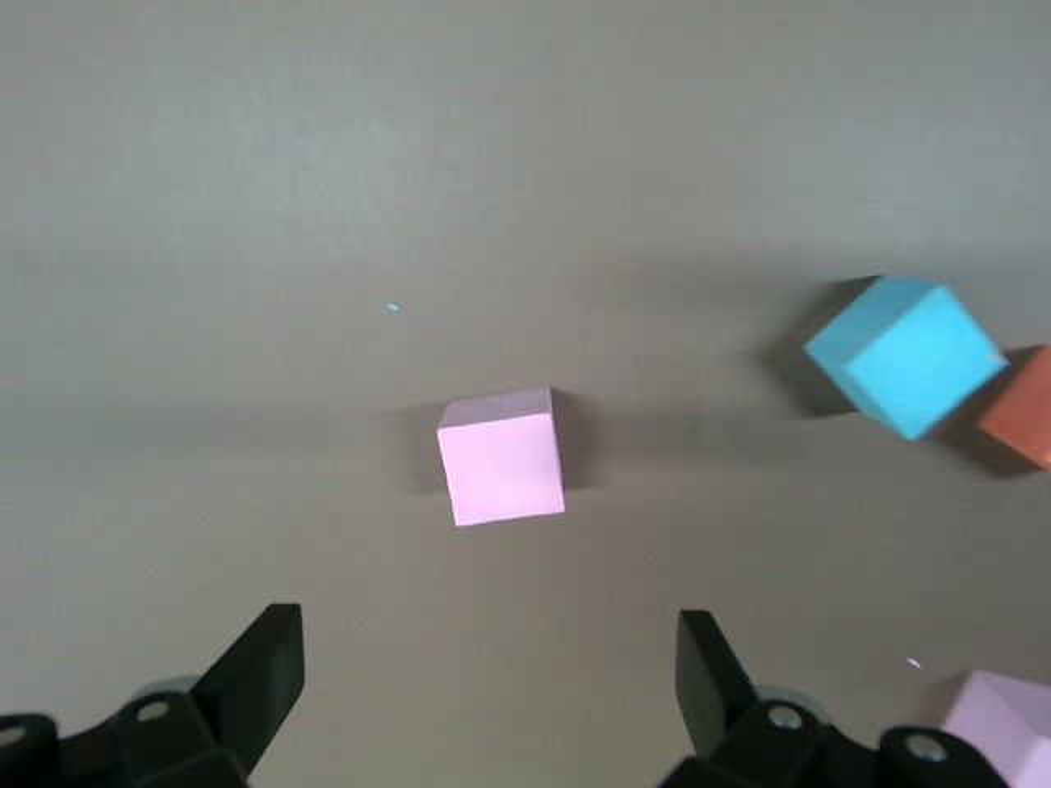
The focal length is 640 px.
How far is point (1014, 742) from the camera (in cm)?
40.9
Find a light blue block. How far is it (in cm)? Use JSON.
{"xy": [904, 352], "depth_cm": 33.0}
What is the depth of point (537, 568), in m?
0.434
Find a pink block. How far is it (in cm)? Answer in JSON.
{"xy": [498, 442], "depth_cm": 34.7}
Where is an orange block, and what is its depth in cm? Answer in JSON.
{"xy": [1015, 419], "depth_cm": 38.8}
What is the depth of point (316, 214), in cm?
37.4
